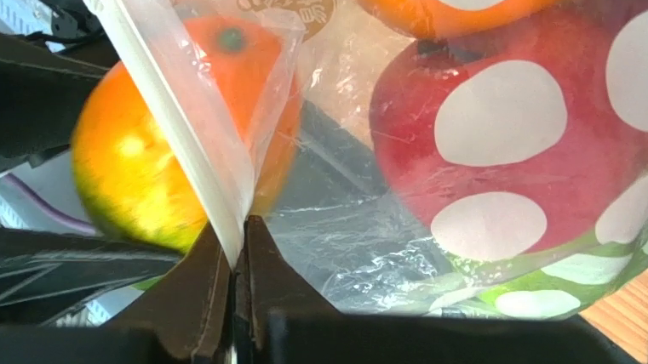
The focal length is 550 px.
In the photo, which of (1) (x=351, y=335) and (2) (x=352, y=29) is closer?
(1) (x=351, y=335)

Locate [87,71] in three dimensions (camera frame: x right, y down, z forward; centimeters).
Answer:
(-7.6, -3.6, 16.7)

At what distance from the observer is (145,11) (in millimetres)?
119

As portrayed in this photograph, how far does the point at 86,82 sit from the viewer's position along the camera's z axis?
16.7 cm

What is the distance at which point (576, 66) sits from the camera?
0.555 ft

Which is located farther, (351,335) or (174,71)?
(174,71)

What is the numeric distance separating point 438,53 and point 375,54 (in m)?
0.018

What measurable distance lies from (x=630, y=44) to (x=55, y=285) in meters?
0.179

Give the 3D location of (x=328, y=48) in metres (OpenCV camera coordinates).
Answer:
(0.001, -0.040, 0.165)

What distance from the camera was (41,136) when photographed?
7.31 inches

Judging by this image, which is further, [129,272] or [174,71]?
[129,272]

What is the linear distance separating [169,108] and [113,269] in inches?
2.16

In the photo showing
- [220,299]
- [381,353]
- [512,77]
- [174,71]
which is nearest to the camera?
[381,353]

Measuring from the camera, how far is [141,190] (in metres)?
0.147

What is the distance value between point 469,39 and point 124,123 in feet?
0.333

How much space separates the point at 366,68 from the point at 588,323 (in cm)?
25.0

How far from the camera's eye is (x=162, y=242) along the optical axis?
6.07 inches

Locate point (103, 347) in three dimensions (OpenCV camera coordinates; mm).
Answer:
(-14, 10, 33)

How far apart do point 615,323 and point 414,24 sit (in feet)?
0.803

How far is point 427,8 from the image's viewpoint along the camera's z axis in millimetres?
163

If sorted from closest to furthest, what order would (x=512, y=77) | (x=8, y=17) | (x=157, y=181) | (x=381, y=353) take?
(x=381, y=353) → (x=157, y=181) → (x=512, y=77) → (x=8, y=17)

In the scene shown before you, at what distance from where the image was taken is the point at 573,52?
0.552 ft

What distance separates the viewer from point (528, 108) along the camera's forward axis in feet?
0.556
